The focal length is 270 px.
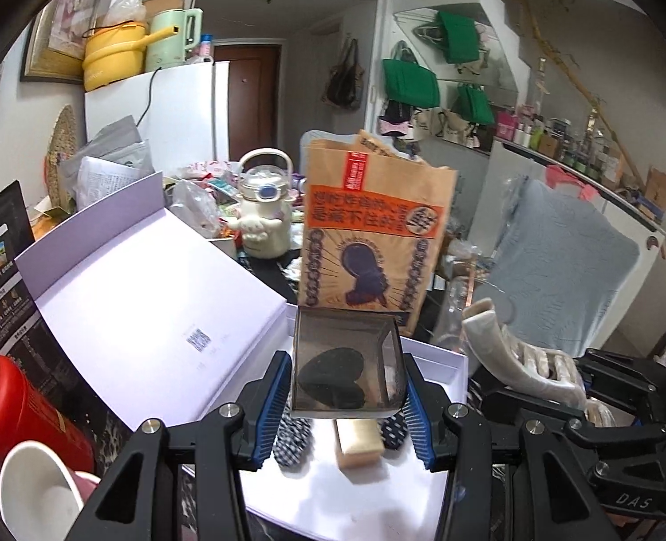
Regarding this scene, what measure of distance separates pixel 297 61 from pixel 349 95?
146.9 cm

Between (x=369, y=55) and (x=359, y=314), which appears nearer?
(x=359, y=314)

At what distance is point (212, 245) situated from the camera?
1.038ft

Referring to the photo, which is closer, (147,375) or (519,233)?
(147,375)

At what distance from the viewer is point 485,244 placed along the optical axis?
153.0cm

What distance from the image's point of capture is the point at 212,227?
1.312 feet

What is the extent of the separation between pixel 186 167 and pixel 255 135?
3170mm

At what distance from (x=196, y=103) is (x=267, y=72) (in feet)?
10.222

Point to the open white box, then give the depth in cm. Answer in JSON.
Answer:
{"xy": [435, 369], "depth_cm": 28.6}

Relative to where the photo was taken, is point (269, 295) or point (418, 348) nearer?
point (418, 348)

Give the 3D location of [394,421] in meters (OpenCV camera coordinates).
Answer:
(0.055, 0.137, 0.216)

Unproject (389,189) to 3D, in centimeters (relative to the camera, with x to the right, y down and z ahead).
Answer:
(5.3, -7.8, 24.8)

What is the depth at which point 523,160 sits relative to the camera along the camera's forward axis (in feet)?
3.847

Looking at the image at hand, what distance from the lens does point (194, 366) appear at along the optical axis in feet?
0.704

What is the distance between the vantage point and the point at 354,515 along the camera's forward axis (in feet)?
0.548

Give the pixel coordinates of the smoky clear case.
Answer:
[348,365]

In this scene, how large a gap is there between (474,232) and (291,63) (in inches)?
117.26

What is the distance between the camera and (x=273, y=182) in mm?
424

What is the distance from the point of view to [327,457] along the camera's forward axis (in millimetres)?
216
